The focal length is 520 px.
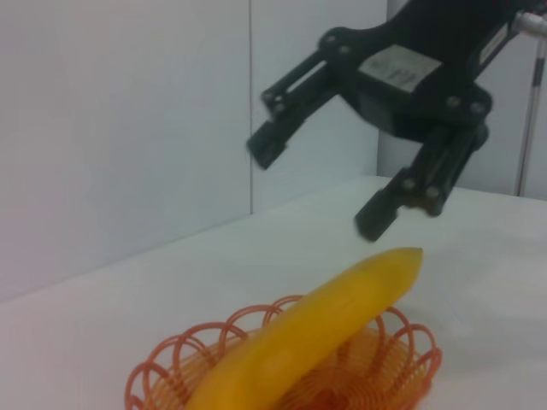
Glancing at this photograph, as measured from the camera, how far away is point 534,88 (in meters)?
0.783

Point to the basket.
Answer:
(162, 377)

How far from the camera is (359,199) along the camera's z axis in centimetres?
78.7

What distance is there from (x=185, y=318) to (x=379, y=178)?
1.854 feet

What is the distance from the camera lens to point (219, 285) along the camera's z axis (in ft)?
1.609

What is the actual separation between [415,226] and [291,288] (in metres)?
0.245

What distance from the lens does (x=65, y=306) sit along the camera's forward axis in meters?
0.453

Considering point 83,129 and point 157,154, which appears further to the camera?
point 157,154

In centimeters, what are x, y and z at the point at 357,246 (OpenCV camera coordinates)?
(10.2, 4.4, 59.0)

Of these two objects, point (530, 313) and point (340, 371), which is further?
point (530, 313)

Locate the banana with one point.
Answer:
(316, 329)

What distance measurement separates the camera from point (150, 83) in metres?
0.520

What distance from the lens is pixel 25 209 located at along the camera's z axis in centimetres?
44.7

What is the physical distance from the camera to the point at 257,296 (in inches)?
18.41

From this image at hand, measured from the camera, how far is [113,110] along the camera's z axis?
0.493 m

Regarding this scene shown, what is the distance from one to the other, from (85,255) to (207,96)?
21.7cm

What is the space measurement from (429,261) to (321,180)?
29.7 centimetres

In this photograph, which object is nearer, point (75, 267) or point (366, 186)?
point (75, 267)

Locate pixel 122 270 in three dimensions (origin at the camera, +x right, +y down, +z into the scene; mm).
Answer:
(-146, 64, 527)
